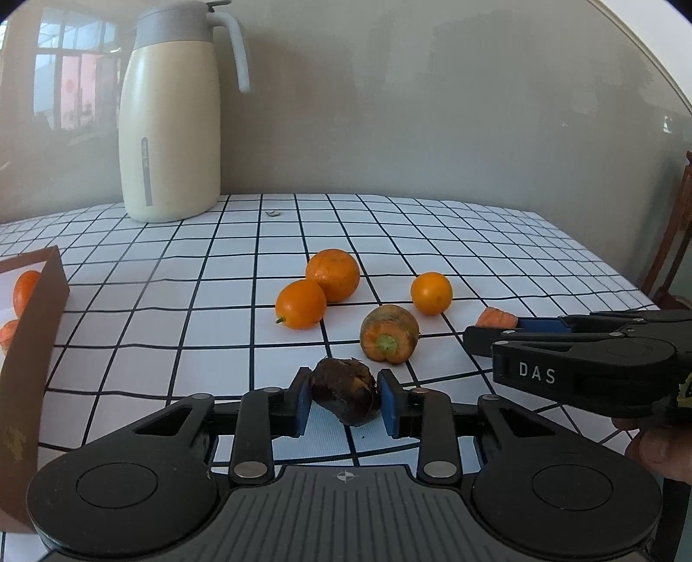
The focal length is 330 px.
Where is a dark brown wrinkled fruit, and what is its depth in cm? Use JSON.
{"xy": [342, 385], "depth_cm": 13.5}
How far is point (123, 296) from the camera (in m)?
0.218
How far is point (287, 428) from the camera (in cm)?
10.0
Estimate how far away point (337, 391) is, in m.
0.134
